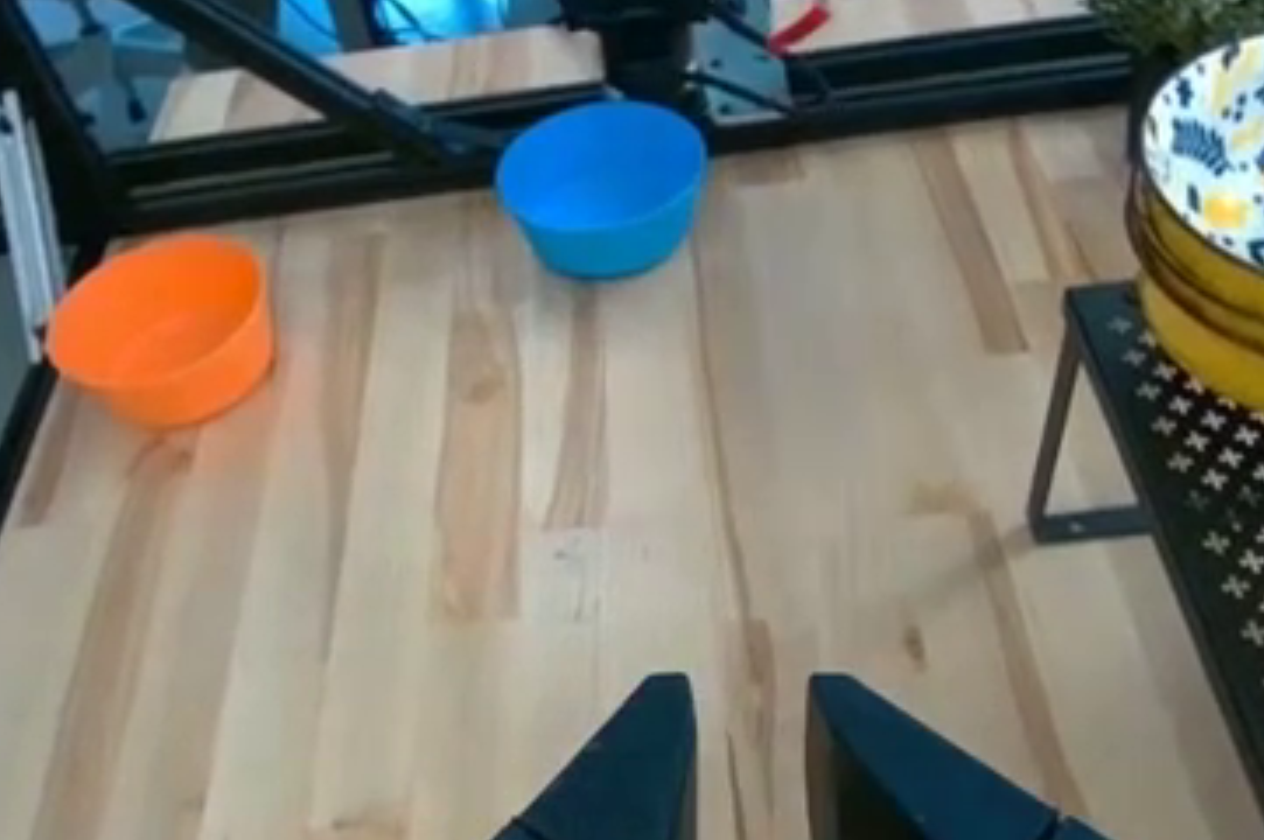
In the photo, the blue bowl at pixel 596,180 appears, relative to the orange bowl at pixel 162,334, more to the right.
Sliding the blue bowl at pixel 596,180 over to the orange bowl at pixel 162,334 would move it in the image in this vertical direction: down.
